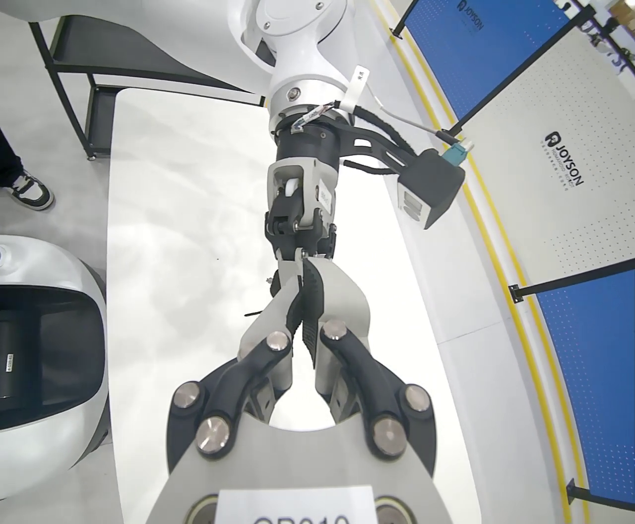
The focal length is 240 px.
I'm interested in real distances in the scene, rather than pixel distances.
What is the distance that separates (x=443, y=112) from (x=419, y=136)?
419 mm

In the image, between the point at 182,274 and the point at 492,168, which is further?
the point at 492,168

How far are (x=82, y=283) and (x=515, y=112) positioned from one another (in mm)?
2255

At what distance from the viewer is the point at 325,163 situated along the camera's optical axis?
18.1 centimetres

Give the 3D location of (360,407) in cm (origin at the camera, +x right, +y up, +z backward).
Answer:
(1.4, -4.1, -6.5)

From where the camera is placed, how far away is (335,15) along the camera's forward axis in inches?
6.46

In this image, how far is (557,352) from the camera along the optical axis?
143.3cm

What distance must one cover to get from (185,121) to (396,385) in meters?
0.565

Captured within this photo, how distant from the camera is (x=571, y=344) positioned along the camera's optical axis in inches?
53.86

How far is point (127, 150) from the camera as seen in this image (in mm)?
398

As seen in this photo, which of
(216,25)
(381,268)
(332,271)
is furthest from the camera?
(381,268)

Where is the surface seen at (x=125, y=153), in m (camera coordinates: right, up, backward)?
(-0.316, 0.178, -0.395)

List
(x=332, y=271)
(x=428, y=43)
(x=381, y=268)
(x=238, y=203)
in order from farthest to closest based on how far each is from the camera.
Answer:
(x=428, y=43), (x=381, y=268), (x=238, y=203), (x=332, y=271)

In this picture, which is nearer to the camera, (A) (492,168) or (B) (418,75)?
(A) (492,168)

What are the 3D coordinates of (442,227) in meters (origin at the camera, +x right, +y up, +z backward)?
(0.820, 0.192, -1.489)

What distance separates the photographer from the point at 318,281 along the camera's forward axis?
0.340ft

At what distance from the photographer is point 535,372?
1.437m

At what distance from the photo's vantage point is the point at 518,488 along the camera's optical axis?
1179 mm

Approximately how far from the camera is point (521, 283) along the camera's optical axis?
154.8cm

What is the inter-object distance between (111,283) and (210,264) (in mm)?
134

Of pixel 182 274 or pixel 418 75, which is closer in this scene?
pixel 182 274

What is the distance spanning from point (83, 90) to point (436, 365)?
1.617 meters

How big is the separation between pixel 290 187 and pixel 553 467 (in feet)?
7.690
